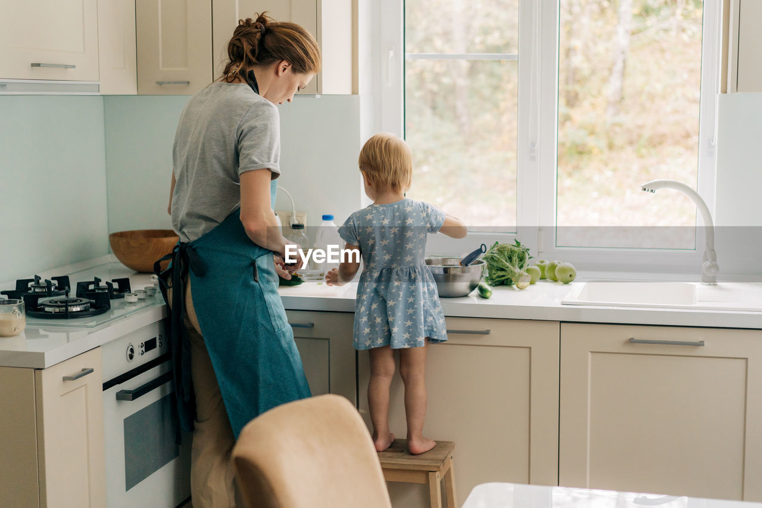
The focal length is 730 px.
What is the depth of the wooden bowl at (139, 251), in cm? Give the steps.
Opposite edges: (109, 241), (178, 238)
Physical size ~ 22.7 cm
Size in pixels = sqrt((178 - 109)**2 + (241 - 238)**2) = 69 px
Depth = focal length * physical size / size in pixels = 730 * 22.7 / 69 = 240.2 cm
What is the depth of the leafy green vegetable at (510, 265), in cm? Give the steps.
Opposite edges: (483, 257), (532, 257)
Physical size ~ 15.9 cm
Size in pixels = 532 - 483 = 49 px
Depth = focal length * physical size / size in pixels = 730 * 15.9 / 49 = 236.9 cm
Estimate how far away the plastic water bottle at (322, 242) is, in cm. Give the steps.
Opposite edges: (333, 215), (321, 271)
Physical size ~ 20.0 cm
Size in pixels = sqrt((333 - 321)**2 + (271 - 215)**2) = 57 px
Depth = focal length * physical size / size in pixels = 730 * 20.0 / 57 = 256.1 cm
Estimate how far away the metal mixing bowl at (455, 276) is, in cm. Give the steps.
Opposite edges: (425, 262), (486, 263)
Physical size ~ 18.1 cm
Size in pixels = sqrt((486 - 425)**2 + (263 - 262)**2) = 61 px
Depth = focal length * physical size / size in pixels = 730 * 18.1 / 61 = 216.6 cm
